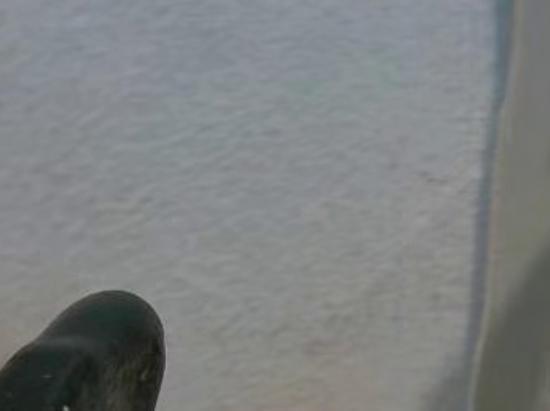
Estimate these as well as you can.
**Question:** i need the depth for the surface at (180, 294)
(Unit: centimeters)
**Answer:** About 18 centimeters from the camera.

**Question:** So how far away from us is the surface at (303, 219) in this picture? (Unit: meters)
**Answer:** 0.18 meters, roughly.

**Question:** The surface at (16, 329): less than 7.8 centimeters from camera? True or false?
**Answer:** false

